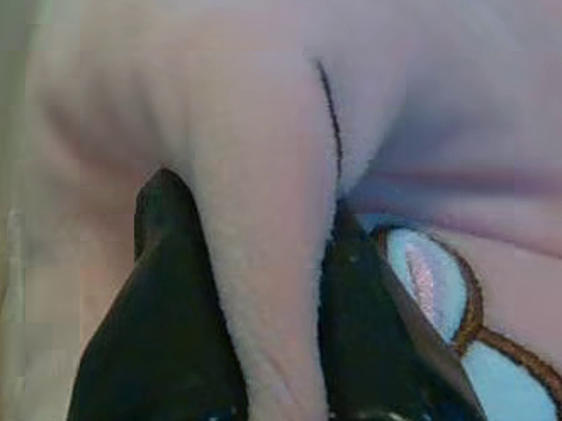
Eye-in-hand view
Q: From where this photo was taken, how far away is point [498, 87] in cm?
A: 11.7
Q: Depth of point [82, 313] minus depth of point [121, 99] in cm?
A: 3.1
Q: How far is point [170, 60] from where the picture was taken in cm?
A: 7.7
Q: Find the distance between point [82, 313] and point [121, 99]. Give it in cm.
A: 4.8
Q: Please report the distance between the lens and point [267, 287]. Give it in cm.
A: 6.3
Q: Is point [513, 187] in excess of 24cm from the lens?
A: no
